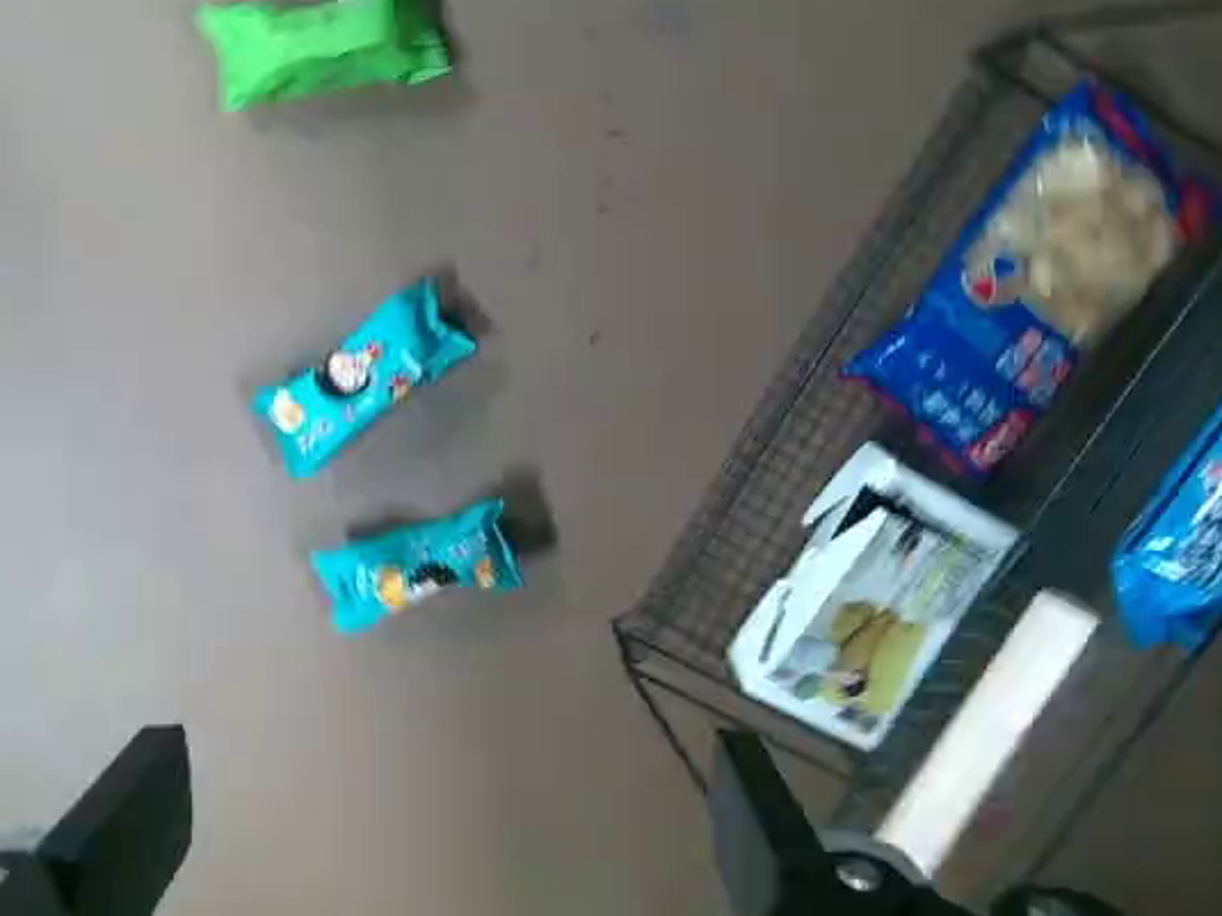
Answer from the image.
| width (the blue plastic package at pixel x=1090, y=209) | 94 millimeters. |
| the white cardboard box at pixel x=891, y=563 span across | 95 millimeters. |
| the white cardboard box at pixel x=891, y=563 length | 156 millimeters. |
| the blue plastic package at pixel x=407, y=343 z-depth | 495 millimeters. |
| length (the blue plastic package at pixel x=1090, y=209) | 189 millimeters. |
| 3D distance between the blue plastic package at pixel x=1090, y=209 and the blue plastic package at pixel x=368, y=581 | 443 millimeters. |
